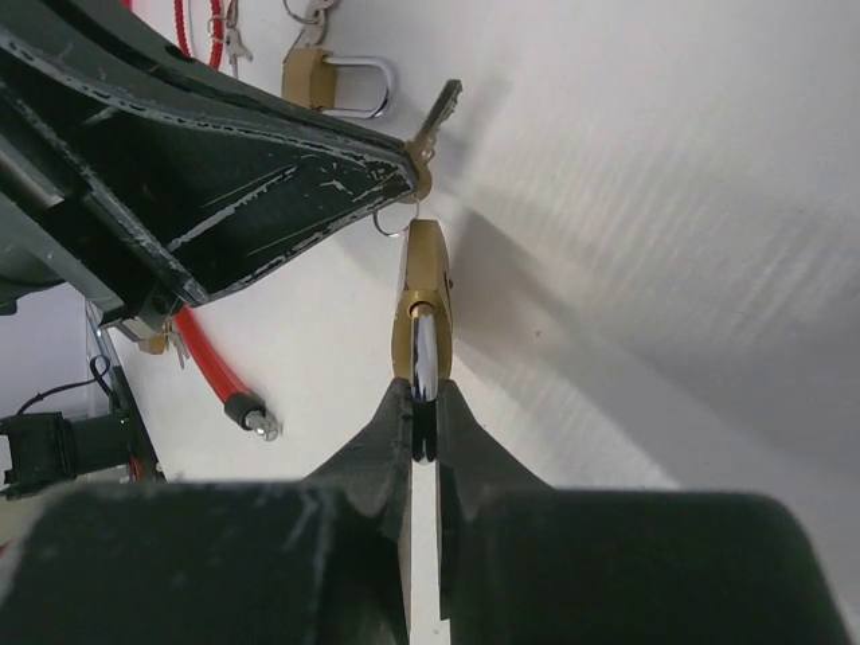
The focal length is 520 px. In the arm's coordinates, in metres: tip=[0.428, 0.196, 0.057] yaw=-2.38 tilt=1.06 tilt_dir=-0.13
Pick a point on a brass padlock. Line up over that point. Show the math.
Brass padlock: pixel (422, 335)
Spot straight below the gripper: (510, 370)
Offset right in the image ≈ 0.008 m (measured in the arm's xy plane; from this camera angle, the point appears left of the landing spot)
Offset up in the image ≈ 0.017 m
Image right, in the arm's axes = (cos(yaw), sin(yaw)) = (cos(-2.38), sin(-2.38)) = (-0.724, -0.690)
Image up, in the arm's axes = (-sin(yaw), cos(yaw)) = (0.690, -0.724)
Move = offset right × image right + offset up × image up = 0.008 × (-0.724, -0.690) + 0.017 × (0.690, -0.724) = (0.006, -0.018) m
Target = tip + move = (0.428, 0.196) + (0.006, -0.018) = (0.434, 0.178) m
Length of the move = √(0.006² + (-0.018)²) = 0.019 m
Lined up to begin with (within 0.02 m)? 0.019 < 0.02, so yes
